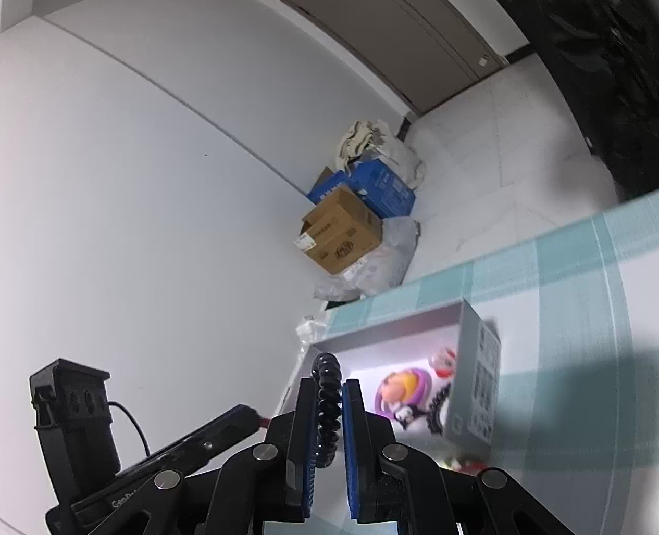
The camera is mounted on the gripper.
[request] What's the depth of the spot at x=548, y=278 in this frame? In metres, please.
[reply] 0.219
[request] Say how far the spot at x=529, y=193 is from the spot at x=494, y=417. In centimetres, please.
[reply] 95.5
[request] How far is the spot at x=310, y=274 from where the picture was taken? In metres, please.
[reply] 1.331
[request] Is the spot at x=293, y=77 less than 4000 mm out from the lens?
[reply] yes
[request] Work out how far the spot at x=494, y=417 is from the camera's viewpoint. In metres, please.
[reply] 0.184
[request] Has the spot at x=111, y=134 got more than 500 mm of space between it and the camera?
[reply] yes
